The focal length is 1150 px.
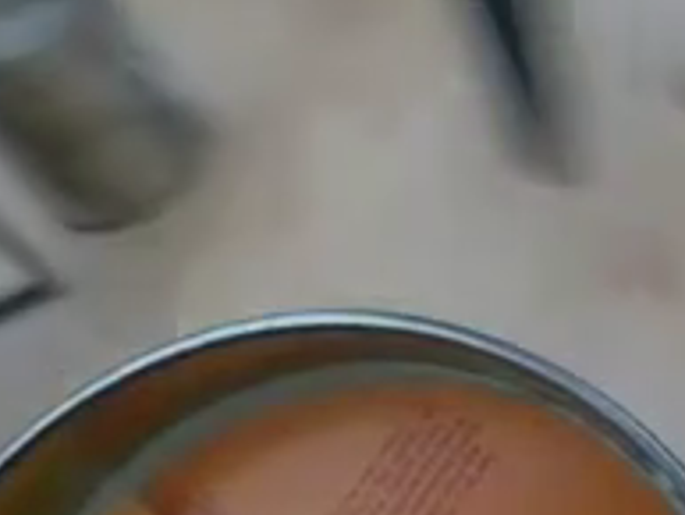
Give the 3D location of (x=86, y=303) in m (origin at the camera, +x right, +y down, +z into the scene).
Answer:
(-0.095, 0.020, 0.490)

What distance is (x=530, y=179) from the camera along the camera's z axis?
43.8cm

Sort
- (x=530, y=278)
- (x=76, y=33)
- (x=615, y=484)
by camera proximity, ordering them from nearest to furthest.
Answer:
1. (x=615, y=484)
2. (x=530, y=278)
3. (x=76, y=33)

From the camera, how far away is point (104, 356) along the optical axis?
468 millimetres

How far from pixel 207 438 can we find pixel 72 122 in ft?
1.169

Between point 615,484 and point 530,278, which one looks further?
point 530,278

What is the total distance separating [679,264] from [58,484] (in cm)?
29.2

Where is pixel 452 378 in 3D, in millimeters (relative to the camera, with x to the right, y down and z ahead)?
(12, 13, 126)

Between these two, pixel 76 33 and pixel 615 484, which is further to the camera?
pixel 76 33

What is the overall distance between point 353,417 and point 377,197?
33.7 centimetres

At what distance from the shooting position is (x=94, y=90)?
18.65 inches

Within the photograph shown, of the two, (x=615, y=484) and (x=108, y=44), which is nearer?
(x=615, y=484)

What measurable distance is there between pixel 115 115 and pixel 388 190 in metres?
0.106

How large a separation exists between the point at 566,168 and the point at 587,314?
2.71 inches

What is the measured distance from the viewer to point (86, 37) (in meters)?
0.465

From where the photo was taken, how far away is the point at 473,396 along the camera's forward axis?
0.125 metres

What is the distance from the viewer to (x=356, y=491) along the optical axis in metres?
0.127

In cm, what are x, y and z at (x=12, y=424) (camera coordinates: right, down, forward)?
(-11.8, 6.4, 46.6)

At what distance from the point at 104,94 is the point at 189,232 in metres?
0.060

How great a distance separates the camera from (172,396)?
0.443 feet

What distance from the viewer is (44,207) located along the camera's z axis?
0.527 m

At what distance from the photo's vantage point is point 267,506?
0.428 ft

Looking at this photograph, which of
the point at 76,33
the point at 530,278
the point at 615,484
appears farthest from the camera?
the point at 76,33
